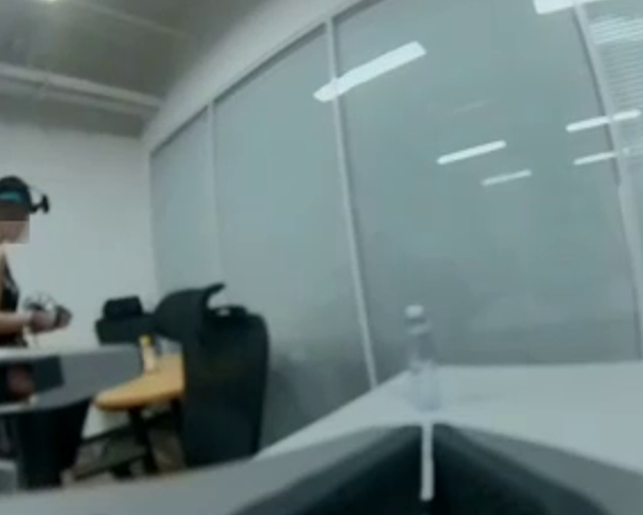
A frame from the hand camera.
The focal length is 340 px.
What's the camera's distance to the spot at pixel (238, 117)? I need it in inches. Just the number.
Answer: 83.4
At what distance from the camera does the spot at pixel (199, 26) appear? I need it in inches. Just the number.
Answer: 101.5
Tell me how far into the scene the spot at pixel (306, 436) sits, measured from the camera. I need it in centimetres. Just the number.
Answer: 69.1
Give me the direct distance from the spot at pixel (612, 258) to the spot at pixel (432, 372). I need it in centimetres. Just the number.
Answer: 71.2
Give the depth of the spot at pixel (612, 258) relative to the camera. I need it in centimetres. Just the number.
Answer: 80.5
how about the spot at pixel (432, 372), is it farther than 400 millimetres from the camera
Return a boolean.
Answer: true
